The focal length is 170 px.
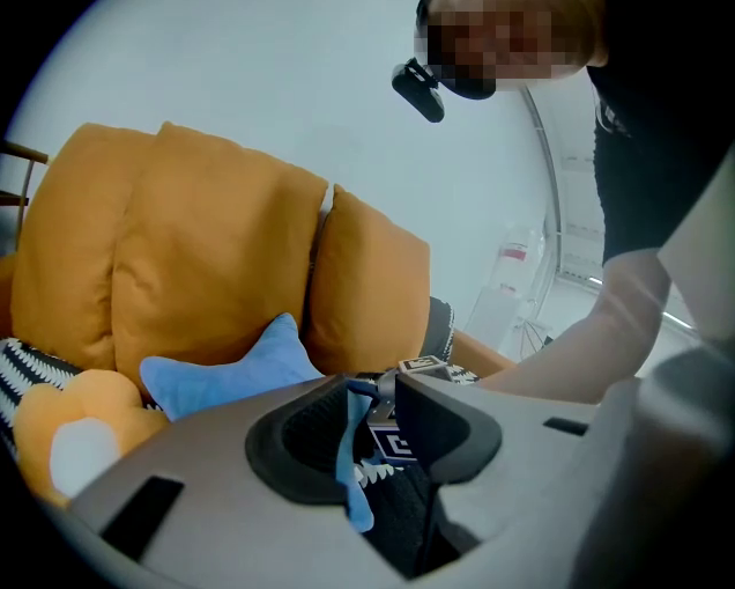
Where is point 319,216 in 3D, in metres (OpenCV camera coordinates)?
(-0.108, -0.173, 0.366)

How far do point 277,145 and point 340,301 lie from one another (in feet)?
1.336

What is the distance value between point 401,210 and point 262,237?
1.459 ft

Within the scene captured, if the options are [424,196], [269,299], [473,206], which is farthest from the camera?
[473,206]

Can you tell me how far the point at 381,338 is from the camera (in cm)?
40.7

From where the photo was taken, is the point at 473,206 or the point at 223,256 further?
the point at 473,206

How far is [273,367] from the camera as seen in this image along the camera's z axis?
0.198 metres

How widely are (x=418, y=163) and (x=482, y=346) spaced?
0.795 m

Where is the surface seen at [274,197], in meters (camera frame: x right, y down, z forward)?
(-0.171, -0.177, 0.275)

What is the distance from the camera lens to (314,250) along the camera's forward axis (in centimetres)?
35.7

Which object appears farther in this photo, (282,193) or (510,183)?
(510,183)

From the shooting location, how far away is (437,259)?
0.707 metres

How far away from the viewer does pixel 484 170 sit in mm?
698

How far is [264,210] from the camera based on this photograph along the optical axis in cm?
26.4

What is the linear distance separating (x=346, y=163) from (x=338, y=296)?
0.369 m

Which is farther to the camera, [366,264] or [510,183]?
[510,183]

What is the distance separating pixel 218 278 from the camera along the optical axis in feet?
0.730

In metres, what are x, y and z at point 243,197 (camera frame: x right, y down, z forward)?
(-0.210, -0.162, 0.236)

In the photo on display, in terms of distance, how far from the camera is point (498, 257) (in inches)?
39.29

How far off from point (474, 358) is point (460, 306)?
33.8 centimetres

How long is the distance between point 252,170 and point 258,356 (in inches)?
12.41

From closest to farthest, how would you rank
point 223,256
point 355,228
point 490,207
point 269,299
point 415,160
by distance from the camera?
point 223,256, point 269,299, point 355,228, point 415,160, point 490,207

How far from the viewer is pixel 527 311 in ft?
3.005
